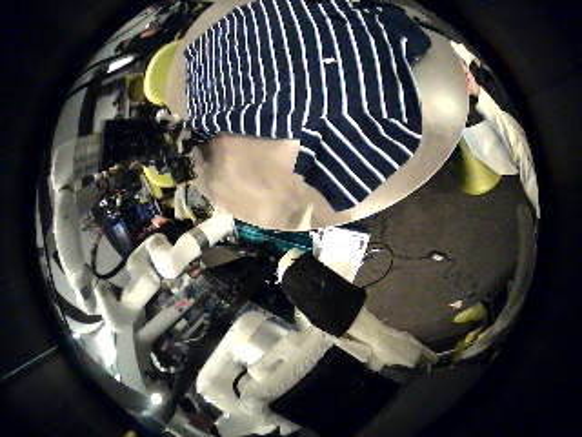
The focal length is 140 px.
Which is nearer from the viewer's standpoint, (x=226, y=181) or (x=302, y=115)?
(x=302, y=115)

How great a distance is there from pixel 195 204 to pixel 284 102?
1.600 m

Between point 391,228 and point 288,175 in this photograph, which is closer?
point 288,175

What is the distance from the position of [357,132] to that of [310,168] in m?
0.091

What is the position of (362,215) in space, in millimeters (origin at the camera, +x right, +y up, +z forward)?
(134, -1, 224)

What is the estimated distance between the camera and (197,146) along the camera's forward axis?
0.353 meters

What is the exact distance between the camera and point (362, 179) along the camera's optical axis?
0.188m

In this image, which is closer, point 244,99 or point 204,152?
point 244,99

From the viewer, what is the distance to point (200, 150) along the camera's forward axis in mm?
352

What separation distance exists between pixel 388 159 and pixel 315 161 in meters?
0.112

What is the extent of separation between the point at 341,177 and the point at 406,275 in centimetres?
141.3

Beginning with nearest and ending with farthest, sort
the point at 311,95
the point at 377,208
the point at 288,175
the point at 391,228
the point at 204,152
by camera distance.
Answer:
1. the point at 311,95
2. the point at 377,208
3. the point at 288,175
4. the point at 204,152
5. the point at 391,228

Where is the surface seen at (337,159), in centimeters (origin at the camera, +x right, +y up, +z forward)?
(7.8, 8.6, 19.5)

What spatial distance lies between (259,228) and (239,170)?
229 mm

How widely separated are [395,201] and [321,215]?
13.8 centimetres

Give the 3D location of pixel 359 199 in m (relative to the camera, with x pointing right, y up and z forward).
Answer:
(0.116, 0.025, 0.204)

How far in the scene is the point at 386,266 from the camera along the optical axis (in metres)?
1.027

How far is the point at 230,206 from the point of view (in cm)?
40.0

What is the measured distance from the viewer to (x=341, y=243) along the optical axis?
0.326 metres

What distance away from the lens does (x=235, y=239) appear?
22.79 inches

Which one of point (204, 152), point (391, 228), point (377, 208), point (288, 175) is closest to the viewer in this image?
point (377, 208)

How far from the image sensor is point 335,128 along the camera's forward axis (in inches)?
6.83

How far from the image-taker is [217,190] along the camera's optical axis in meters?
0.396
